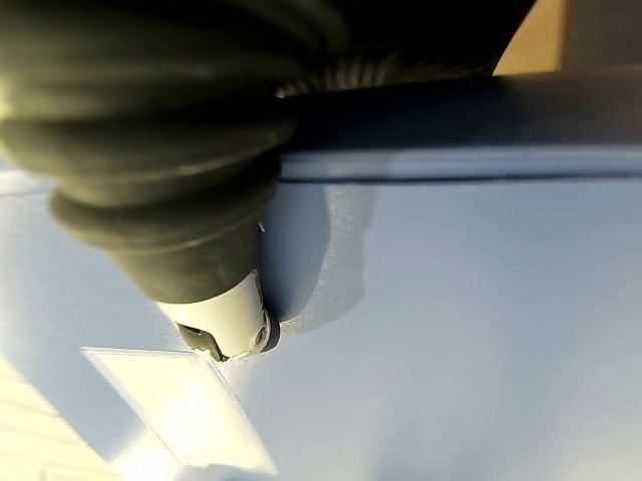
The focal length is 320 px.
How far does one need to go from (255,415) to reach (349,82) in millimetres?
128

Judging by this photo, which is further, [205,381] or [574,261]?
[205,381]

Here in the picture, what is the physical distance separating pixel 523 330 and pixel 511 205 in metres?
0.037

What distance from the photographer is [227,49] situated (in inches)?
2.00

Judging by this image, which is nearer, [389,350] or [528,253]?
[528,253]

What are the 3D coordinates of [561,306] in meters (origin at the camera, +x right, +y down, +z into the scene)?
(0.062, 0.012, 0.075)

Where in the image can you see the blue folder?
(452, 330)

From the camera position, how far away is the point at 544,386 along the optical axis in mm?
90

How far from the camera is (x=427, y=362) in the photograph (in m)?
0.092

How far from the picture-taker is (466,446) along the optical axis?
0.413 feet

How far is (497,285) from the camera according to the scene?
0.243 ft

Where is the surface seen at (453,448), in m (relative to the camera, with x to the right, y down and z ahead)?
(0.062, 0.079, 0.130)

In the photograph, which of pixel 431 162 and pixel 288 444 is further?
pixel 288 444

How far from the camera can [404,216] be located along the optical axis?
0.067m

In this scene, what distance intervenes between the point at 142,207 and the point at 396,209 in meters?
0.049

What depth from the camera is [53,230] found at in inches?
3.56

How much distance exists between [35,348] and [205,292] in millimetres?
105

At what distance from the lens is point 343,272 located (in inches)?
3.09
